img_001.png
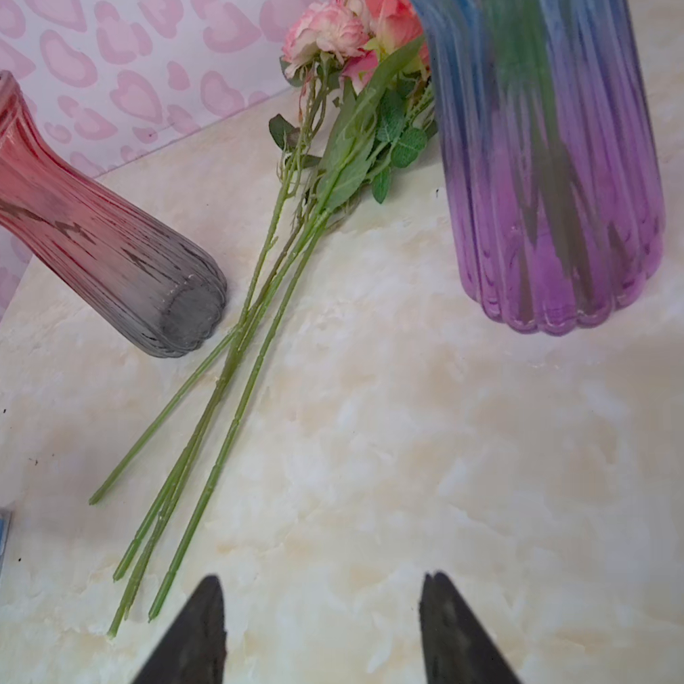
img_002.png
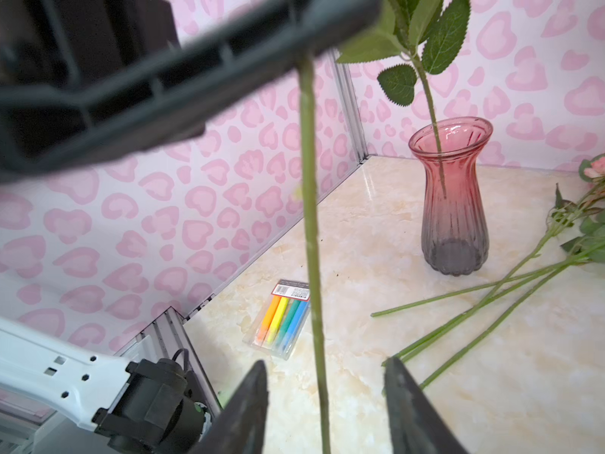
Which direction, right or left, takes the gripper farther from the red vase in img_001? right
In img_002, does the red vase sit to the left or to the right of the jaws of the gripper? right
